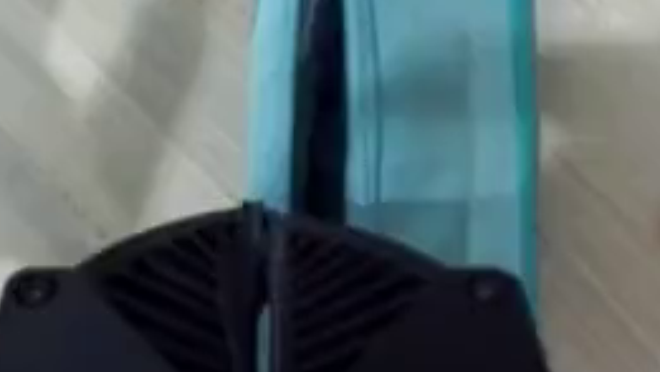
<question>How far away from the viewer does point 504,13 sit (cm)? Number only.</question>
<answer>27.4</answer>
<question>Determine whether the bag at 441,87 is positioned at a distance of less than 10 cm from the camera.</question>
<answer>Nope</answer>
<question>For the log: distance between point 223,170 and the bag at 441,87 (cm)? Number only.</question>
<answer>12.2</answer>
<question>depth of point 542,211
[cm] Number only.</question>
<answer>32.0</answer>
